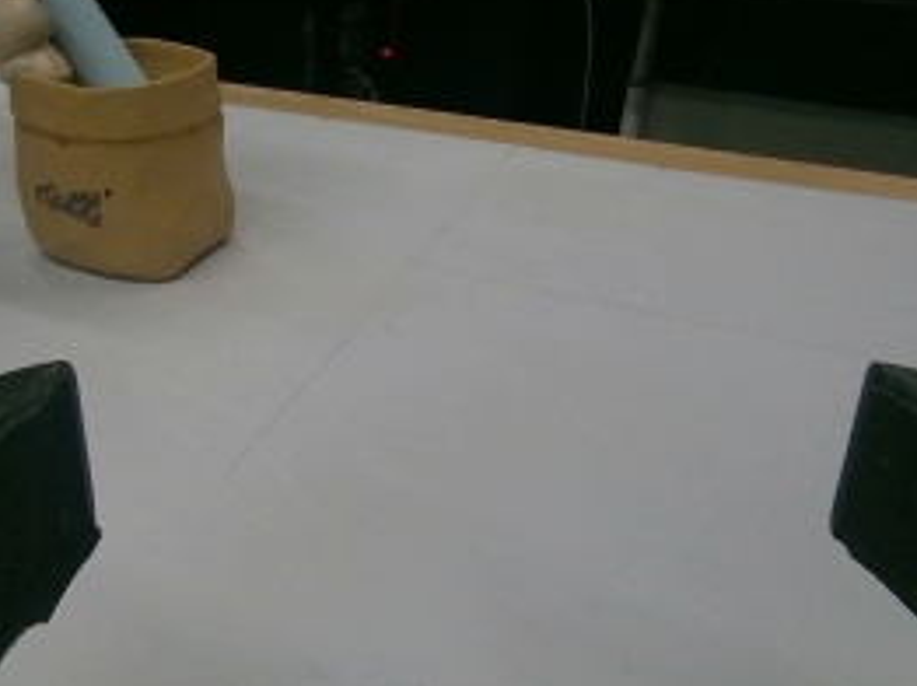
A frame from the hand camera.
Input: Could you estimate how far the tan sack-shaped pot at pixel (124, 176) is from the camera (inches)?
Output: 10.8 inches
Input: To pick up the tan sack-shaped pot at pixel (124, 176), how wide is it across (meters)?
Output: 0.077 meters
